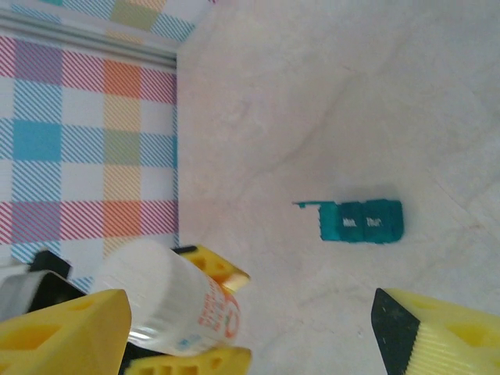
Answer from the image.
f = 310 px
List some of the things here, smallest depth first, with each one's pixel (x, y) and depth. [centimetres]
- teal pill organizer: [379, 221]; 27.5 cm
- plaid cloth: [88, 141]; 71.9 cm

